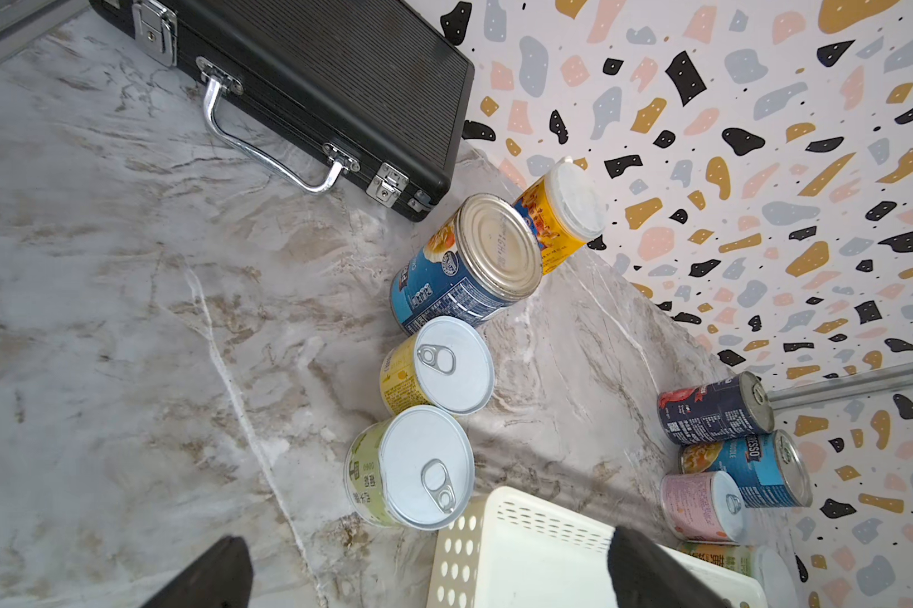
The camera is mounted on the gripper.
wrist view, fingers at the basket at x=520, y=601, up or down?
A. up
B. down
B
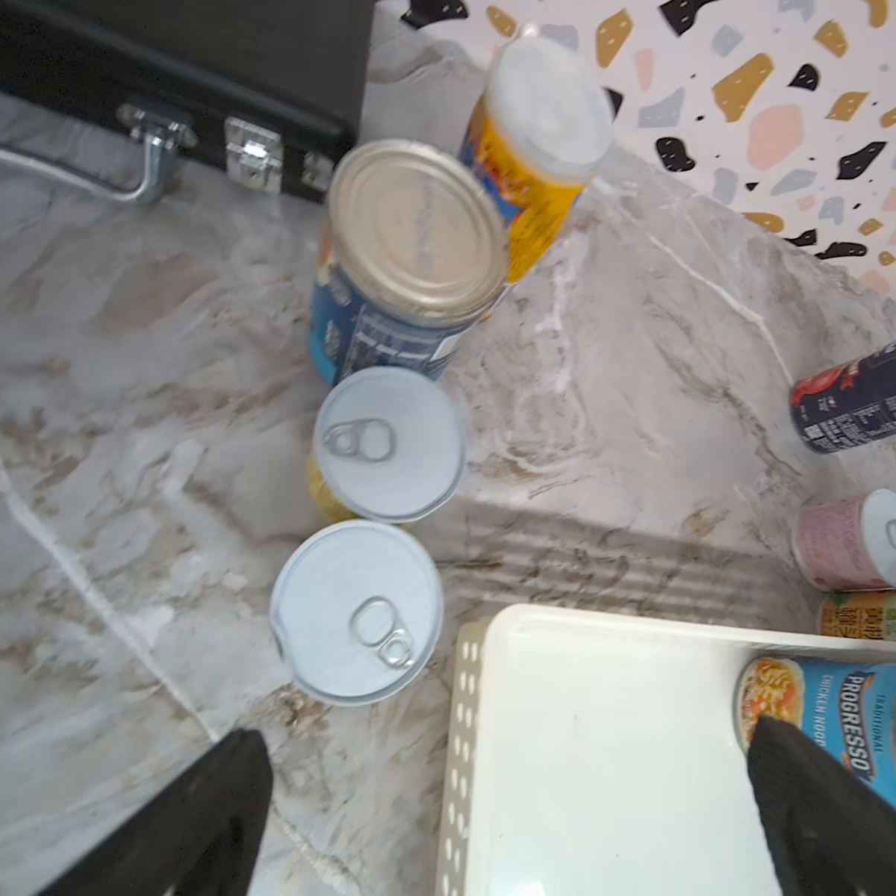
wrist view, fingers at the yellow can at x=541, y=125, up or down?
A. down
B. up
B
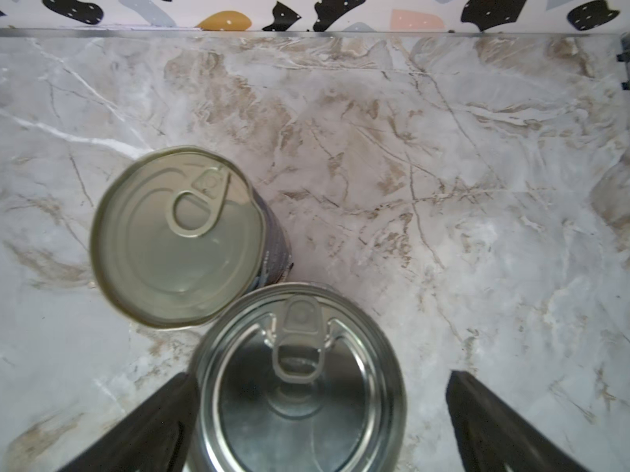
wrist view, fingers at the plastic-lidded can at x=189, y=241, up or down?
A. up
B. down
A
